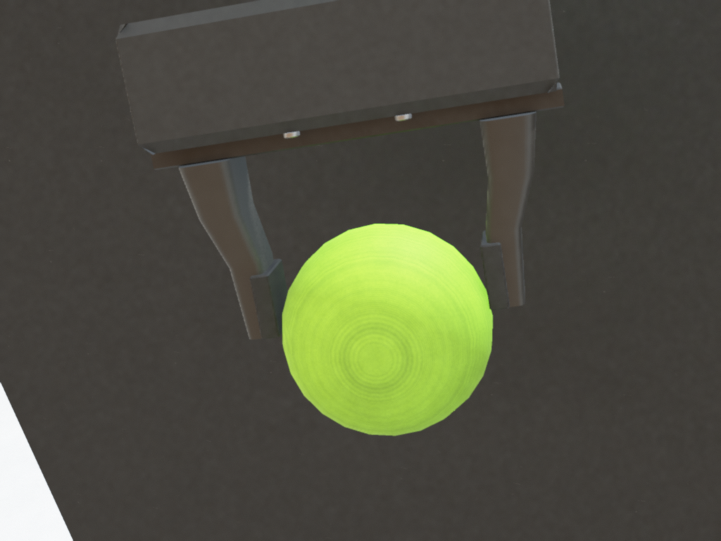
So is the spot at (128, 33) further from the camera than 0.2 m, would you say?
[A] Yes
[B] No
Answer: [A]
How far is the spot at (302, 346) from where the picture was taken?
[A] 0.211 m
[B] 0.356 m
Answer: [B]
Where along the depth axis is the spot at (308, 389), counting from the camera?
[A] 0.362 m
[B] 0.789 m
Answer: [A]
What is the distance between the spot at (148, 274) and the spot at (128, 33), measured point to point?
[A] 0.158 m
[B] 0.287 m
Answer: [B]
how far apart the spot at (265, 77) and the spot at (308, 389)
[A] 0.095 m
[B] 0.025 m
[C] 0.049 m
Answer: [A]
